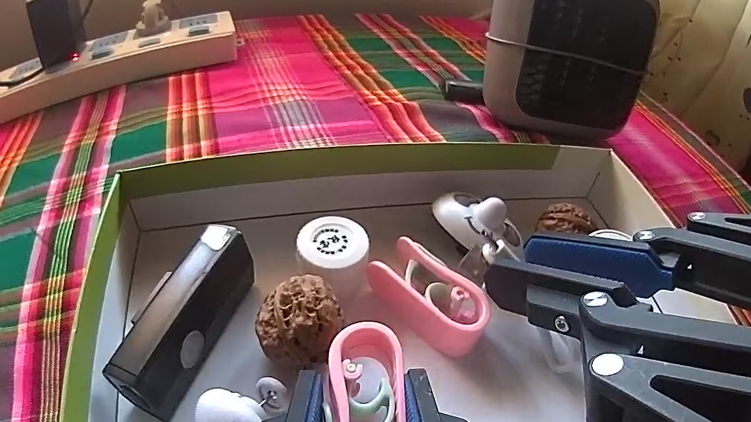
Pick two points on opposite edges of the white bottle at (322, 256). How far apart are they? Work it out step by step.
Physical size: about 2.5 cm
Opposite edges: (296, 254), (367, 260)
Apparent size = sqrt((367 - 296)^2 + (260 - 254)^2) = 71 px
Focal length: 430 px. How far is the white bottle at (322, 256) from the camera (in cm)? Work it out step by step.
Distance from the camera = focal length * physical size / apparent size = 430 * 2.5 / 71 = 15.1 cm
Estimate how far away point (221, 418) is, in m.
0.106
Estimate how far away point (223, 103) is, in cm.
25.7
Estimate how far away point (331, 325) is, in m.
0.129
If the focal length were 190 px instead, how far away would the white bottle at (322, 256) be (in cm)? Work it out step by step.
Distance from the camera = focal length * physical size / apparent size = 190 * 2.5 / 71 = 6.7 cm
